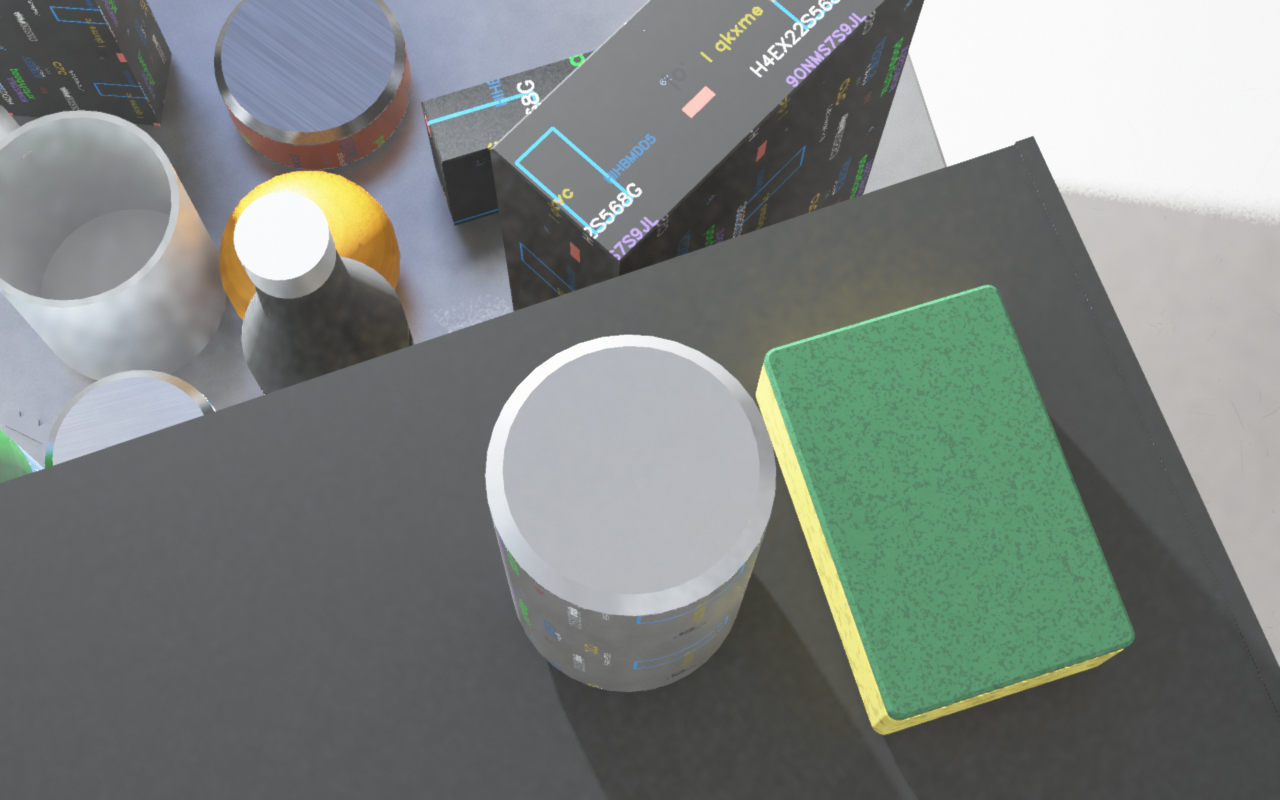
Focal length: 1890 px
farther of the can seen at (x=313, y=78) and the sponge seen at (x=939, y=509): can
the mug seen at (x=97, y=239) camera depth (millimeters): 843
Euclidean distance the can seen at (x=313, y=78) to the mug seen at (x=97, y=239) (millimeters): 121
